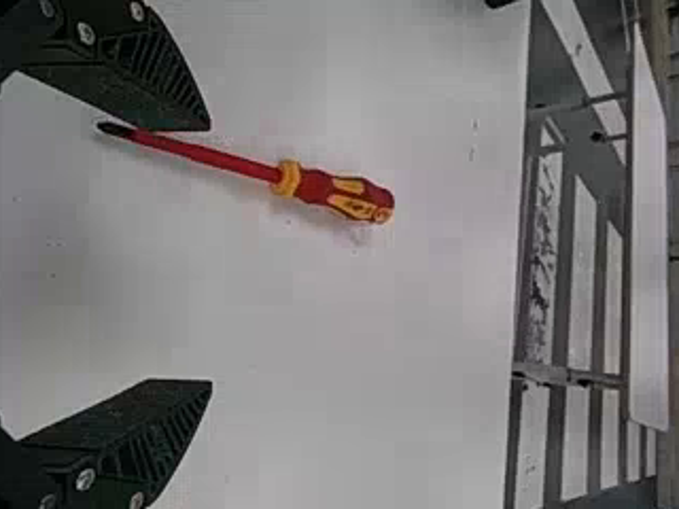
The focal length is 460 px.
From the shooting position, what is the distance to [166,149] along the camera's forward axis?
24.1 cm

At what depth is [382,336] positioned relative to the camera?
0.383 meters

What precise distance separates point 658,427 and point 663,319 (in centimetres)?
34.5

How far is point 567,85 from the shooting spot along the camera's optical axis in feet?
11.149

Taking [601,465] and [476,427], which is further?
[601,465]

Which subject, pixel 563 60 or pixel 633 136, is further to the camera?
pixel 563 60

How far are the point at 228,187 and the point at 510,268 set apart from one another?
0.406 meters

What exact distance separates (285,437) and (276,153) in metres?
0.187

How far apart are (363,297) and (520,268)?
2308 millimetres

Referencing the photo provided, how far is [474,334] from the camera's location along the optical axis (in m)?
0.493

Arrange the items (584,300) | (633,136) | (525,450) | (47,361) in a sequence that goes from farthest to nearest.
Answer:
1. (584,300)
2. (525,450)
3. (633,136)
4. (47,361)

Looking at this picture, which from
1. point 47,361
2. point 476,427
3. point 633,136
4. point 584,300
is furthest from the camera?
point 584,300

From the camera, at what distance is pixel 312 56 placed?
33.8 centimetres

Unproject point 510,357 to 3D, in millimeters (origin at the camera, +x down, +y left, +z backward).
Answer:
(127, -210, -552)

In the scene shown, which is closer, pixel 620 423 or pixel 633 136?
pixel 633 136

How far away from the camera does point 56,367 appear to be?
0.210 m

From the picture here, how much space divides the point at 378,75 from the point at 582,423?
11.437ft

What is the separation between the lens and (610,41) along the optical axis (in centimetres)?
452.9

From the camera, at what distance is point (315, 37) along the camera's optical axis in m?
0.340

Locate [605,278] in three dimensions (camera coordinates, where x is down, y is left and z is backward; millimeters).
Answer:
(209, -2270, -3747)

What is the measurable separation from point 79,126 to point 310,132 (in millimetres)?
152

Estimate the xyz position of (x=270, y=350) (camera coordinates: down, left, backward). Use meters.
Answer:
(0.061, 0.043, -0.298)

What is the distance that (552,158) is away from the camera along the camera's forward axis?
9.577ft
